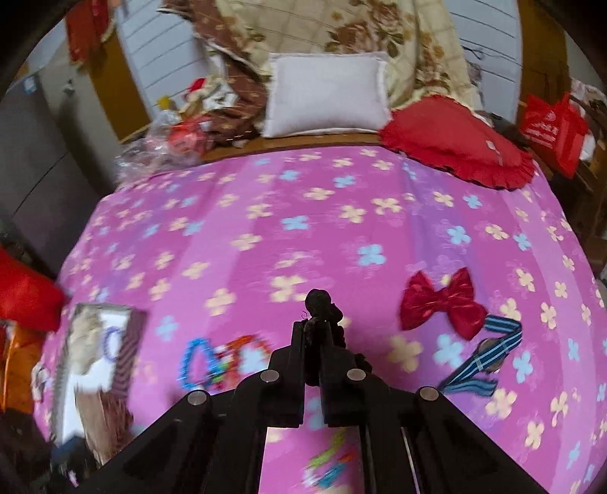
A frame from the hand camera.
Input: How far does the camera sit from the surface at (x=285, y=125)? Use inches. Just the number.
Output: 25.2
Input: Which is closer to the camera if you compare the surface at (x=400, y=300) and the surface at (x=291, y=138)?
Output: surface at (x=400, y=300)
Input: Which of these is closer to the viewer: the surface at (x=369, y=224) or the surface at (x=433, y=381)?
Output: surface at (x=433, y=381)
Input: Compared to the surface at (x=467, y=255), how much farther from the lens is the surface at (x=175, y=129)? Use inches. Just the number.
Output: 16.0
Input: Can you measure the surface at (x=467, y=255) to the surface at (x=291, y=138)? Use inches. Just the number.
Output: 23.9
